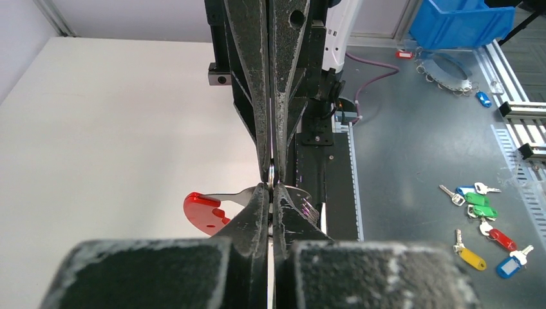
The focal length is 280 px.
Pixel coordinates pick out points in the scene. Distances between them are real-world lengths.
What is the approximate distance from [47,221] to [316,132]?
1.891 feet

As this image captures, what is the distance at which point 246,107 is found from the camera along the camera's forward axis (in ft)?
0.593

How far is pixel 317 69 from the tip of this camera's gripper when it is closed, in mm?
89

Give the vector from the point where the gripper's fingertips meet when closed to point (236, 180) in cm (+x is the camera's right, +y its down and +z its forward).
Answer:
(-7.8, 3.5, 43.3)

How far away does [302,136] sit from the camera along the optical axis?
0.628 metres

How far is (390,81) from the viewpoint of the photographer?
726 millimetres

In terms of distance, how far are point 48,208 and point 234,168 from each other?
0.377m

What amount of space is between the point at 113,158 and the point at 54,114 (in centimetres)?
22.0

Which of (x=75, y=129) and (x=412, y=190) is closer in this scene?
(x=412, y=190)

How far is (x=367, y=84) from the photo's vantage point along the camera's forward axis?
721 mm

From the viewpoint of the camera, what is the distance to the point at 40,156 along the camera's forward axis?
609 millimetres

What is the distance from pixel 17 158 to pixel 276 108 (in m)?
0.740

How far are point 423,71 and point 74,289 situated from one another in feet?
2.837

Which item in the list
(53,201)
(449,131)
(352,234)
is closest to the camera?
(352,234)

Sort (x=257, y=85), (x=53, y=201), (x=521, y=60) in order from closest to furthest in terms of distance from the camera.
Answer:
(x=257, y=85) < (x=53, y=201) < (x=521, y=60)

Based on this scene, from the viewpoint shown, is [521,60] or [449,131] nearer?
[449,131]

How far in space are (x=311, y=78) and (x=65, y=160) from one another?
0.642 metres

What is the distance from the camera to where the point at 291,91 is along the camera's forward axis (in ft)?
0.509

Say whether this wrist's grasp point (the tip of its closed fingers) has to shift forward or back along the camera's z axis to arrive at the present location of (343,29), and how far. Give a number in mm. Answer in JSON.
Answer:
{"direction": "forward", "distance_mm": 325}

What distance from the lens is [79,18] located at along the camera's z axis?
0.826 metres

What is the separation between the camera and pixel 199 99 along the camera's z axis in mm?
695

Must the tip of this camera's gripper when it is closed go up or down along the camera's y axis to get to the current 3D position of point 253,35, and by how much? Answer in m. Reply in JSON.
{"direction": "up", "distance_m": 0.077}

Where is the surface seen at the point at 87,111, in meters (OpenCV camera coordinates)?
(-0.458, -0.108, 0.673)

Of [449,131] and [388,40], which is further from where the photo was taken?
[388,40]

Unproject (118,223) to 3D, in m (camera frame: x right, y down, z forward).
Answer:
(-0.302, 0.132, 0.533)

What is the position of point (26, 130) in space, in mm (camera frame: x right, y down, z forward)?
(-583, -59, 643)

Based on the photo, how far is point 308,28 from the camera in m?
0.156
